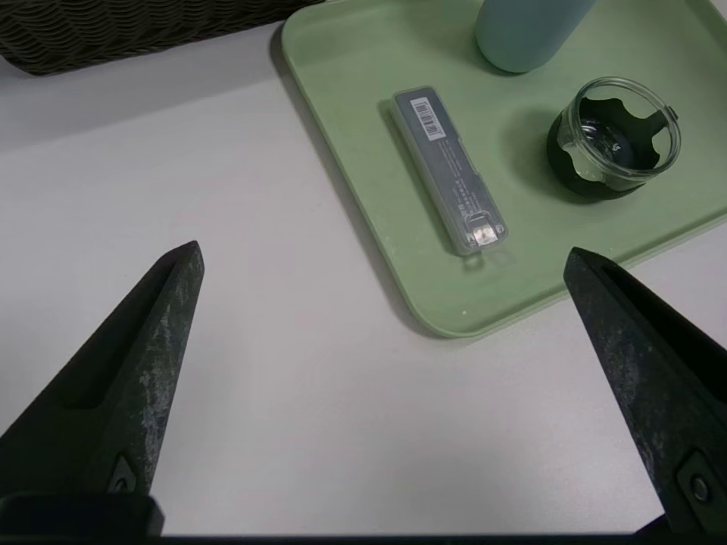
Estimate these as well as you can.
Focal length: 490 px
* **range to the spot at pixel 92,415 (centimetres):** 7.1
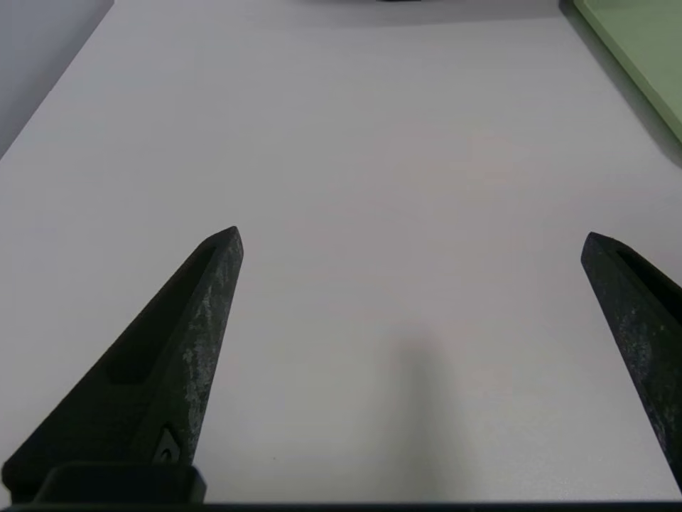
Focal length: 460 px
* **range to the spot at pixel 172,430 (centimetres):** 8.0
